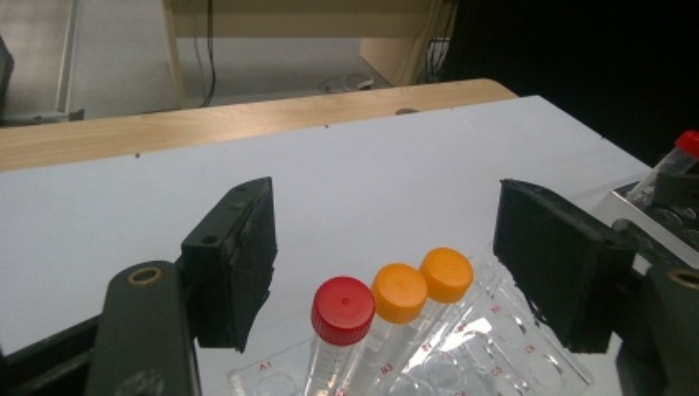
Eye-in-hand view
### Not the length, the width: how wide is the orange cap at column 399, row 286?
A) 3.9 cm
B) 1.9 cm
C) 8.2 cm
B) 1.9 cm

